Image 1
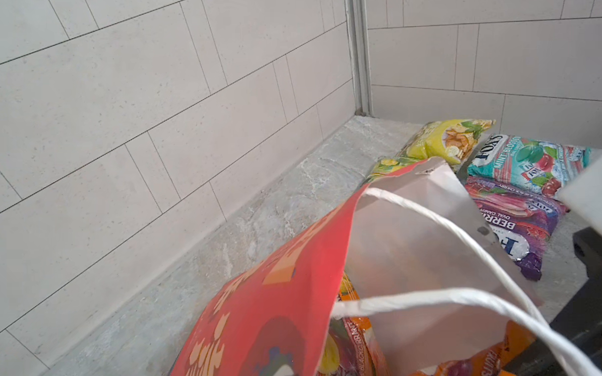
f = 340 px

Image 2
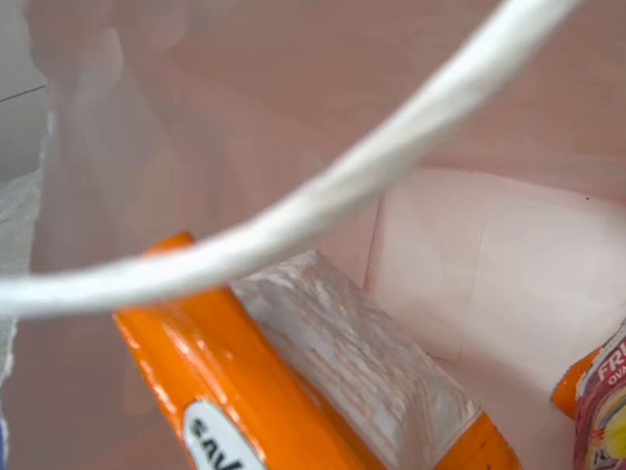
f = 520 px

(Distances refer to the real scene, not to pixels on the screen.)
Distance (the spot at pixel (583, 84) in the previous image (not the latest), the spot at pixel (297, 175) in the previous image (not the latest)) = 0.53 metres.
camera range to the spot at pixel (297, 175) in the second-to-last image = 0.68 metres.
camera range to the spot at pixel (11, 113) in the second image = 0.62 metres.
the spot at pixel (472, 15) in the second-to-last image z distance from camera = 0.66 metres.
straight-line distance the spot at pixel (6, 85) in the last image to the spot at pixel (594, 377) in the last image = 0.61 metres.
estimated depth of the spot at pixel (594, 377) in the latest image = 0.24 metres.
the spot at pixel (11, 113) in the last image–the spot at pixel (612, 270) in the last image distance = 0.61 metres.
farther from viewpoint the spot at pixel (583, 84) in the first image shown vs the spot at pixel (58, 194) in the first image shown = The spot at pixel (583, 84) in the first image shown.
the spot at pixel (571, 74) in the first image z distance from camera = 0.61 metres.
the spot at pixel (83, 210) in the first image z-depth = 0.46 metres.
